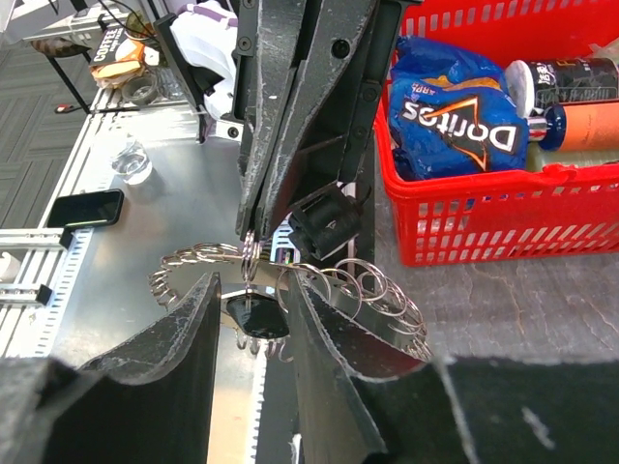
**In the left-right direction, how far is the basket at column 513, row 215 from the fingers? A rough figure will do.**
28cm right

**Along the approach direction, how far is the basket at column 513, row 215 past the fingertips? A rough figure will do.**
21cm

